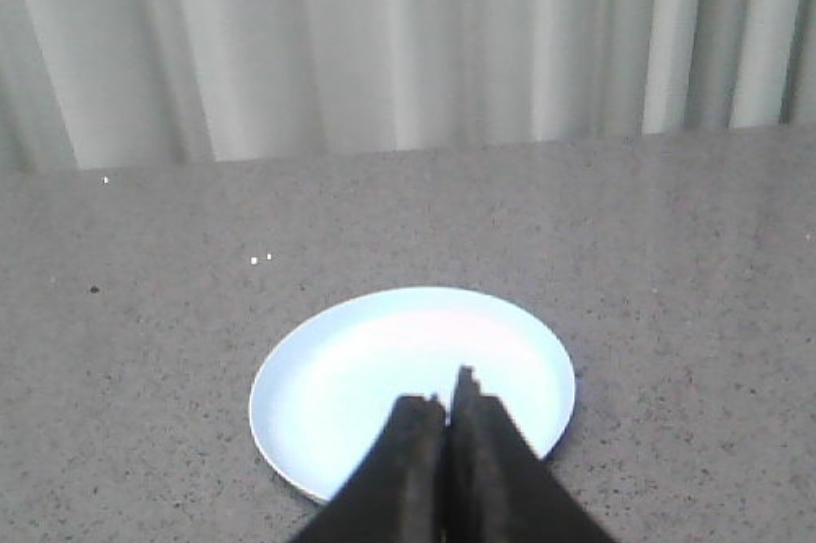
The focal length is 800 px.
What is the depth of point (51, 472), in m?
0.440
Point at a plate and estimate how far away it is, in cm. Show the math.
Location: (328, 384)
Opposite edges: (250, 415), (567, 353)
Size in pixels = √((567 − 250)² + (415 − 353)²) = 323 px
Physical size ≈ 18.5 cm
Distance from the camera = focal length × physical size ÷ size in pixels = 800 × 18.5 ÷ 323 = 45.8 cm
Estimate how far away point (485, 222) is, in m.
0.635
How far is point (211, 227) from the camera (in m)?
0.652
